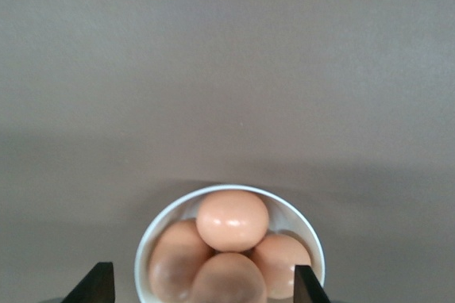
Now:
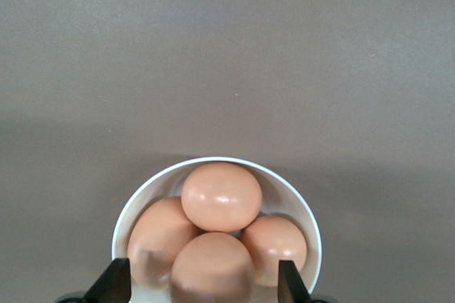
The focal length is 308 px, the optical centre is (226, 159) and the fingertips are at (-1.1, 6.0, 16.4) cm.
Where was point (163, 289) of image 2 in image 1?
out of view
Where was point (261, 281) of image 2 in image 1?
[271, 294]
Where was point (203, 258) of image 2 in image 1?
[219, 277]
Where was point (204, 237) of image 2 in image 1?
[219, 258]
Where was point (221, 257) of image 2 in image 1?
[235, 276]
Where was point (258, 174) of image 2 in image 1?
[265, 198]
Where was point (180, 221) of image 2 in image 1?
[196, 243]
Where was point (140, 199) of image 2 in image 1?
[159, 224]
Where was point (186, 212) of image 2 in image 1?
[201, 235]
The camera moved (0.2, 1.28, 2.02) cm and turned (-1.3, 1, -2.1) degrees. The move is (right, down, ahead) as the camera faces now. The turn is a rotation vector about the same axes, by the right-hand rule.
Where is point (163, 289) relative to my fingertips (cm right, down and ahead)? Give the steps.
Same point in image 1: out of view, so can't triangulate
Depth: about 17.5 cm
Right of the camera = (x - centre x) * depth / focal length = (163 - 226) * 17.5 / 308 = -3.6 cm
Down from the camera = (y - centre y) * depth / focal length = (289 - 159) * 17.5 / 308 = 7.4 cm
From the fingertips = (right, down, depth) - fingertips = (-3.6, 7.4, 17.5) - (-1.1, 6.0, 16.4) = (-2.5, 1.4, 1.1) cm
Would the fingertips close on that exact spot? maybe
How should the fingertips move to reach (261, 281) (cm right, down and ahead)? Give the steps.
Same point in image 1: (271, 294)
Lens distortion: small
Corrected for the turn = (271, 294) rotated by (1.3, -1, 2.1) degrees = (260, 287)
Parallax in y = 287 - 281 = 6 px, too small to triangulate
Depth: about 17.6 cm
Right of the camera = (x - centre x) * depth / focal length = (261 - 226) * 17.6 / 308 = 2.0 cm
Down from the camera = (y - centre y) * depth / focal length = (281 - 159) * 17.6 / 308 = 7.0 cm
From the fingertips = (right, down, depth) - fingertips = (2.0, 7.0, 17.6) - (-1.1, 6.0, 16.4) = (3.1, 1.0, 1.2) cm
Would the fingertips close on that exact spot? maybe
